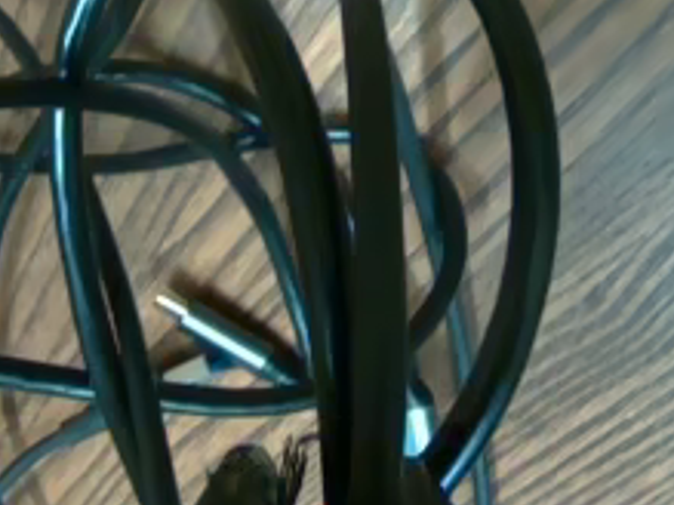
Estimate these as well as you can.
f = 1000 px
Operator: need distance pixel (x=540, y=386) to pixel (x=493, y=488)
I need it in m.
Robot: 0.031 m
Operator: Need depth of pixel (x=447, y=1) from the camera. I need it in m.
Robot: 0.175 m
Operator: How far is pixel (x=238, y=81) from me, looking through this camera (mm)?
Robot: 196 mm
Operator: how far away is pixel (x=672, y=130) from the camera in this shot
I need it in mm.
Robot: 175 mm
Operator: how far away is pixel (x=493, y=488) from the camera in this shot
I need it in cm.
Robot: 23.2 cm
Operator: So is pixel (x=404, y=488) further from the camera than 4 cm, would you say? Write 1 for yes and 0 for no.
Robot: 1
